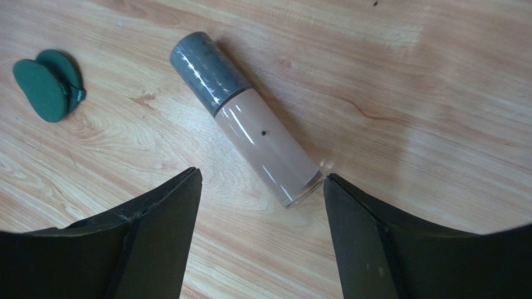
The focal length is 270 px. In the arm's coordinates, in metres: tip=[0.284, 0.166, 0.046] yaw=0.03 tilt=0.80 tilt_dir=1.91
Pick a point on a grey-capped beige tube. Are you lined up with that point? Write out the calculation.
Grey-capped beige tube: pixel (262, 140)
Where the gripper would land if lowered straight down: (264, 177)
Error right in the picture ≈ -0.001 m
Error up in the picture ≈ 0.022 m
Picture right, in the arm's axes = (cos(yaw), sin(yaw)) = (cos(0.03), sin(0.03)) = (1.000, 0.030)
Picture up, in the arm's axes = (-sin(yaw), cos(yaw)) = (-0.030, 1.000)
Move = error right × picture right + error up × picture up = -0.001 × (1.000, 0.030) + 0.022 × (-0.030, 1.000) = (-0.002, 0.022) m
Goal = tip + move = (0.284, 0.166) + (-0.002, 0.022) = (0.282, 0.188) m
Length of the move = √((-0.002)² + 0.022²) = 0.022 m
Lined up (within 0.02 m)? 0.022 ≥ 0.02, so no
